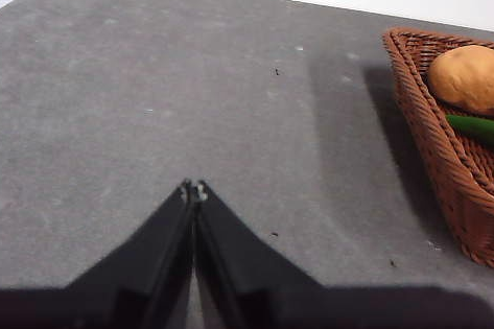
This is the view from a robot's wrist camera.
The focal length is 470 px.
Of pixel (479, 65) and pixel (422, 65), pixel (479, 65) is higher.
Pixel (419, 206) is 0.0cm above the table.
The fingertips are 12.9cm off the table.
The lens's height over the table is 21.8cm.
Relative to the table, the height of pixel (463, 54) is 6.5cm.
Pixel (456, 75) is 4.9cm above the table.
